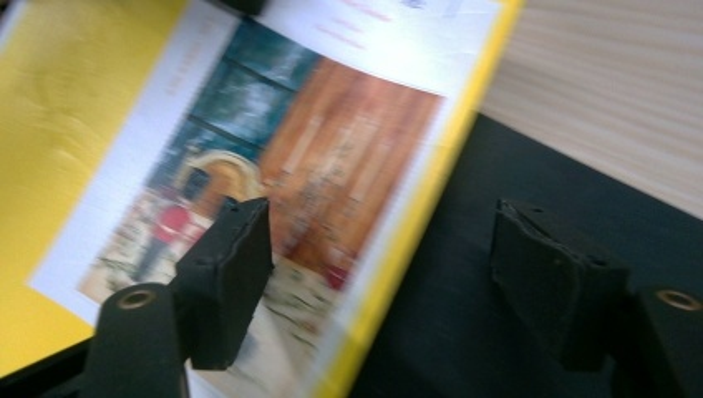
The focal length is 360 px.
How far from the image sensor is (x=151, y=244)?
123mm

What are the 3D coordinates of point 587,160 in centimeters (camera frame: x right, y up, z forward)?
(10.4, 1.7, 15.6)

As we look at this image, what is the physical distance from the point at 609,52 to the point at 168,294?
22.1cm

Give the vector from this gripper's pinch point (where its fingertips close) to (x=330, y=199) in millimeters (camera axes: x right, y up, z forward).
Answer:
(-15, 8, 4)

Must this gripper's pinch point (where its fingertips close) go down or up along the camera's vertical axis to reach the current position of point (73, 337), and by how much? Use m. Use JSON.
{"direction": "down", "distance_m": 0.036}

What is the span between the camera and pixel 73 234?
0.416 ft

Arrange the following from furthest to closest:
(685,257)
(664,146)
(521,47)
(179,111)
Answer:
(521,47), (664,146), (179,111), (685,257)

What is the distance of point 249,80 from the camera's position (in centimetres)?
13.1

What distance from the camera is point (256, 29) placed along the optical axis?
0.444 ft

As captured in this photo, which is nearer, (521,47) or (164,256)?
(164,256)

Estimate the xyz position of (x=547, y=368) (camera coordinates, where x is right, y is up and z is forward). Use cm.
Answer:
(5.2, -4.5, 9.4)

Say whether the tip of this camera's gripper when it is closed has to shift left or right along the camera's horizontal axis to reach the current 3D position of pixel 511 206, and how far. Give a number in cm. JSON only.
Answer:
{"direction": "right", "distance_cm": 3.2}

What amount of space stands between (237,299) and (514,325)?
0.077 meters

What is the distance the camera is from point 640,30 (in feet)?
0.599

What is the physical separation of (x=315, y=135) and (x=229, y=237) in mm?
60

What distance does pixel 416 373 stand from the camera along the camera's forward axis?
0.106 m

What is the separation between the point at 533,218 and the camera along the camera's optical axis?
0.082 m

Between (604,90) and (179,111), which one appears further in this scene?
(604,90)

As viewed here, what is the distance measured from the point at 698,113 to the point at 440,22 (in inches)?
4.93

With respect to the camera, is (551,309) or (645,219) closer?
(551,309)

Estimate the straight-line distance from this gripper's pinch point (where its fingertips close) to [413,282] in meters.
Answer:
0.022

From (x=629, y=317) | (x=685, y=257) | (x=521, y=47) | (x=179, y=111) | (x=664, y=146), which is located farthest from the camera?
(x=521, y=47)

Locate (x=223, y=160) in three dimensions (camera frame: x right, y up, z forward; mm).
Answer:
(-45, 14, 126)

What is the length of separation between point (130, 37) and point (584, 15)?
224mm

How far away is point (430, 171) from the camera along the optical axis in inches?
4.51

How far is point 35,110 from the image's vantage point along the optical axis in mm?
137

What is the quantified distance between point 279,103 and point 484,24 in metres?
0.079
